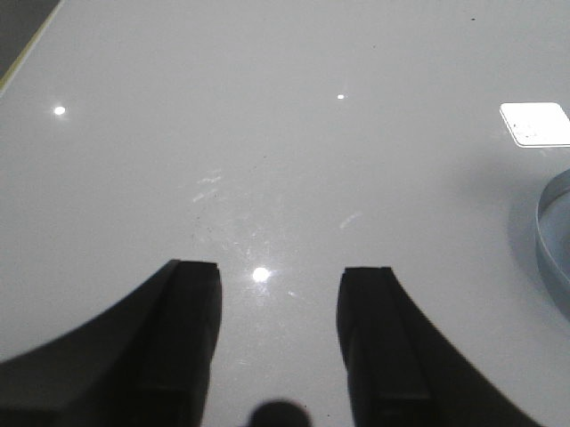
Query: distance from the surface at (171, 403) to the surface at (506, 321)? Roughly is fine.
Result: 0.32 metres
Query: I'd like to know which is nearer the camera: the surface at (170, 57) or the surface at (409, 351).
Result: the surface at (409, 351)
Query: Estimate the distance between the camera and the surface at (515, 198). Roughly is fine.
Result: 0.41 metres
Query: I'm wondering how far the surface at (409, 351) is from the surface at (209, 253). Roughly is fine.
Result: 0.31 metres
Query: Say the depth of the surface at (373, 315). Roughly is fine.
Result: 0.09 metres
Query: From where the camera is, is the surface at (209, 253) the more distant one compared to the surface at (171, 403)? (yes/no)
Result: yes
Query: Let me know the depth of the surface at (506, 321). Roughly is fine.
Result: 0.33 metres
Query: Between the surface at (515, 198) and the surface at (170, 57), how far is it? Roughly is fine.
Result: 0.45 metres
